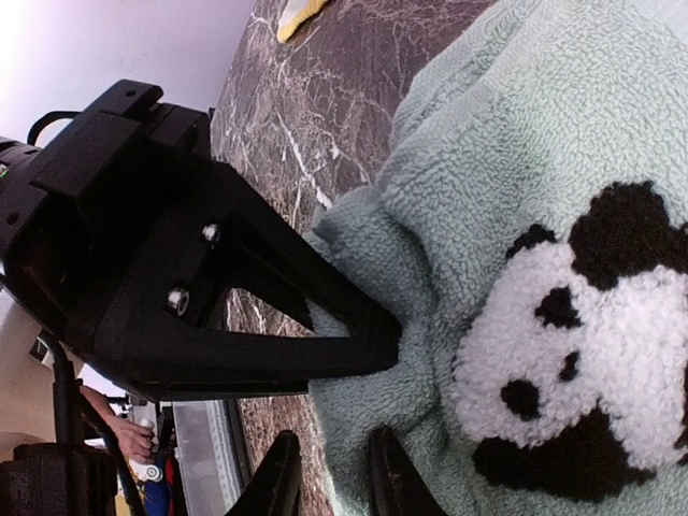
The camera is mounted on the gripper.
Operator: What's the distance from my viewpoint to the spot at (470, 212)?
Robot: 0.090 m.
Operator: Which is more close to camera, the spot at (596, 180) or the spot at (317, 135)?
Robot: The spot at (596, 180).
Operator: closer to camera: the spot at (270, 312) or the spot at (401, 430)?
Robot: The spot at (401, 430).
